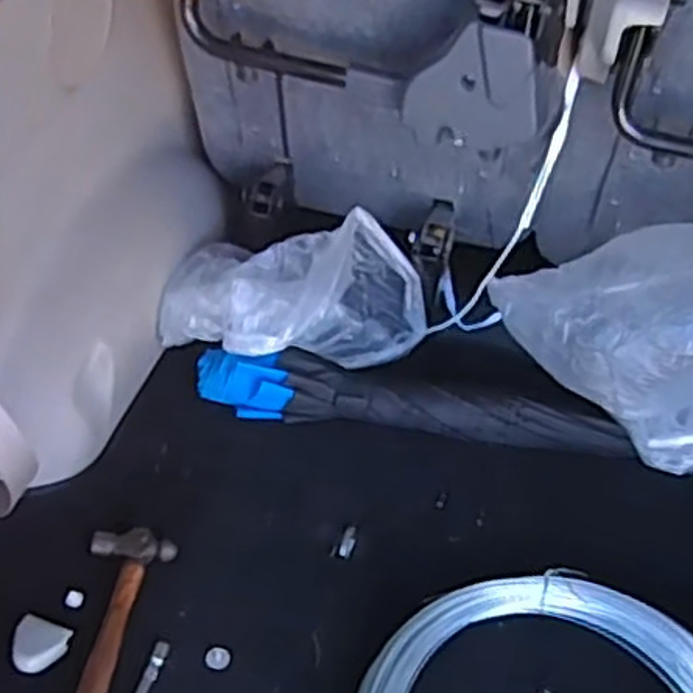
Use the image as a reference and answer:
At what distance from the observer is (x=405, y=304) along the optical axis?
1307mm

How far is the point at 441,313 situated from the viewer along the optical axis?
4.470ft

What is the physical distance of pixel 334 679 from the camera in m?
0.954

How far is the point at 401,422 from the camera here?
1176 mm

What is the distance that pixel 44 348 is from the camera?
43.55 inches

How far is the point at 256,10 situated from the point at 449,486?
617 millimetres

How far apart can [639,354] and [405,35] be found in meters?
0.452

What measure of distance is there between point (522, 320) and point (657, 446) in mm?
229

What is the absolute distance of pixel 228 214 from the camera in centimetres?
141.4

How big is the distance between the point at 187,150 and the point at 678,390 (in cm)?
75.3

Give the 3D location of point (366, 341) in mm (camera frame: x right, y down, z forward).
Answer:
(28, -5, 1288)

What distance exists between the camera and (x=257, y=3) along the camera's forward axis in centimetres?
111.2

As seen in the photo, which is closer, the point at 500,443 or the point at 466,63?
the point at 466,63

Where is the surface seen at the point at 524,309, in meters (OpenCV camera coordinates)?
(0.227, -0.047, 1.184)

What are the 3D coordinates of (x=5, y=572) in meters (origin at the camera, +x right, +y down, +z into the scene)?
(-0.375, 0.249, 0.999)

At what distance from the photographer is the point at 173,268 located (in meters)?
1.264

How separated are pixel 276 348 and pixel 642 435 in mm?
465

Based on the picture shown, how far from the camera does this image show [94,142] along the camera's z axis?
3.778 ft

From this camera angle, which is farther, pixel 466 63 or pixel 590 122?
pixel 590 122

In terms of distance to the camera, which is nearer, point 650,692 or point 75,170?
point 650,692

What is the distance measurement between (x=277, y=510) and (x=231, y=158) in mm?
554
